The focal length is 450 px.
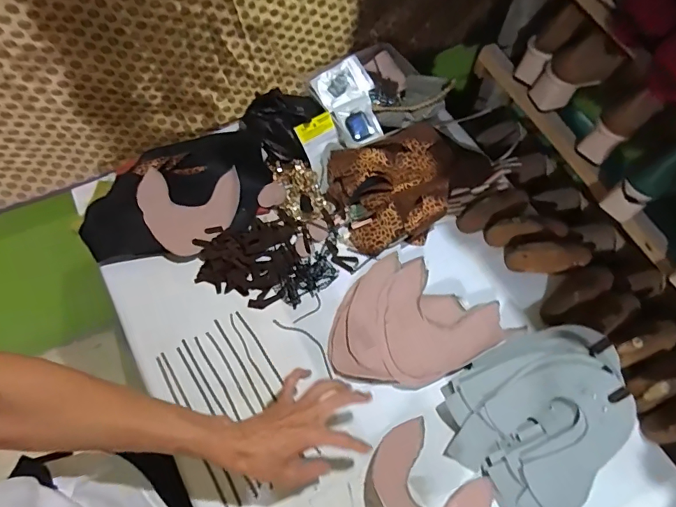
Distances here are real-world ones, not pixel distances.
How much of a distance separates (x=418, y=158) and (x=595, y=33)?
0.300 meters

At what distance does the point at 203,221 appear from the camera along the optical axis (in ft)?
2.442

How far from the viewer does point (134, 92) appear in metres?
0.818

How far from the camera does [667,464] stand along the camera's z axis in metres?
0.613

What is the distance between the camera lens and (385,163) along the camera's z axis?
74.0 cm

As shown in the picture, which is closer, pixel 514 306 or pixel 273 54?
pixel 514 306

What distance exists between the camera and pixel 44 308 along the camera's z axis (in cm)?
114.8

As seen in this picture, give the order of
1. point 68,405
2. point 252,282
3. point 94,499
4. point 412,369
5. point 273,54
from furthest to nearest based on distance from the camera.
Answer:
point 273,54 → point 252,282 → point 412,369 → point 94,499 → point 68,405

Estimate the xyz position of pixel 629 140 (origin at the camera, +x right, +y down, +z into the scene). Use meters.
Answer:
(0.416, -0.161, 0.641)

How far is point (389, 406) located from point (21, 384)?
1.463 ft

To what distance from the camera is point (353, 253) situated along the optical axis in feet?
2.467

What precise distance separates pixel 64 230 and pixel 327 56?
731 mm

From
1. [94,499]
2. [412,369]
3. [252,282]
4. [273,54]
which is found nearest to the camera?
[94,499]

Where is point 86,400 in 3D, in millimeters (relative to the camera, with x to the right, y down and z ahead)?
(-212, 124, 379)

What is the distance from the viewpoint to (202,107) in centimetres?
90.6

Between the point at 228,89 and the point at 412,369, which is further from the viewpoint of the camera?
the point at 228,89

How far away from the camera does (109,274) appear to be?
73.1cm

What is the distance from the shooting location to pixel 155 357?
661 millimetres

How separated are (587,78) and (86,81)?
0.813 meters

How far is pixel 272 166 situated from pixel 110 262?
31.1 centimetres

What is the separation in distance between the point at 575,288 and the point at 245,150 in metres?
0.588

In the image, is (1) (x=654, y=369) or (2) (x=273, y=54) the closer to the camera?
(1) (x=654, y=369)

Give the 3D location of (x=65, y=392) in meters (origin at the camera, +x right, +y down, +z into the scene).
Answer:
(-0.224, 0.115, 0.371)
